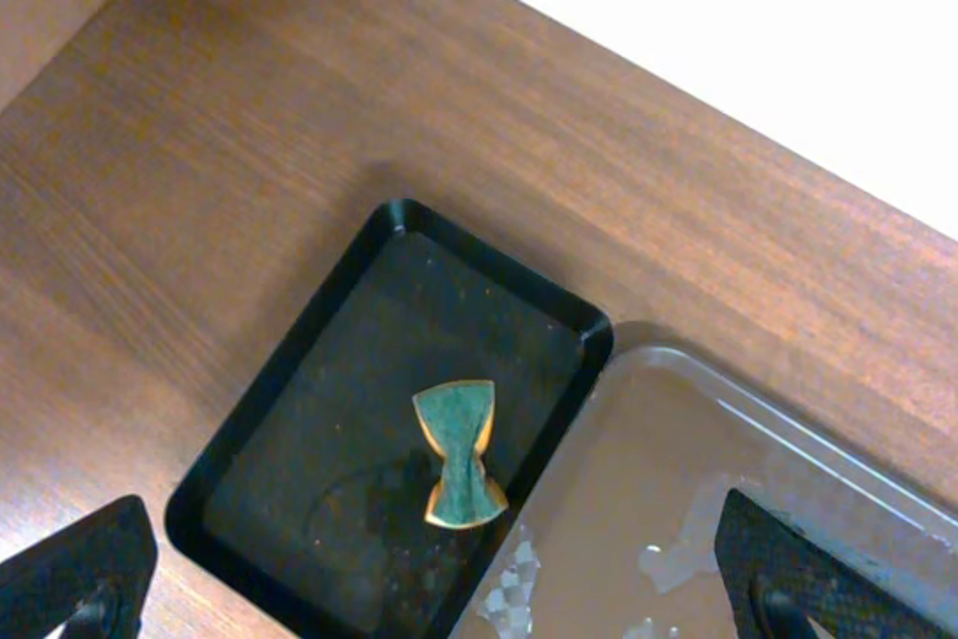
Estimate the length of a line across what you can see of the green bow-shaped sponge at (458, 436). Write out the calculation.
Physical size ≈ 9.2 cm
Edges: (453, 382), (468, 527)
Size in pixels = √((468 - 453)² + (527 - 382)²) = 146 px
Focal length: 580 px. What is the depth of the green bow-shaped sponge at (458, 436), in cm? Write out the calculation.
Distance = focal length × physical size / size in pixels = 580 × 9.2 / 146 = 36.5 cm
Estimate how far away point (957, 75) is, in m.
0.350
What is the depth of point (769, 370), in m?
0.422
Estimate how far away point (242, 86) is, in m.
0.473
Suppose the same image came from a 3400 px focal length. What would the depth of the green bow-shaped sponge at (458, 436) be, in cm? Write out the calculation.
Distance = focal length × physical size / size in pixels = 3400 × 9.2 / 146 = 214.2 cm
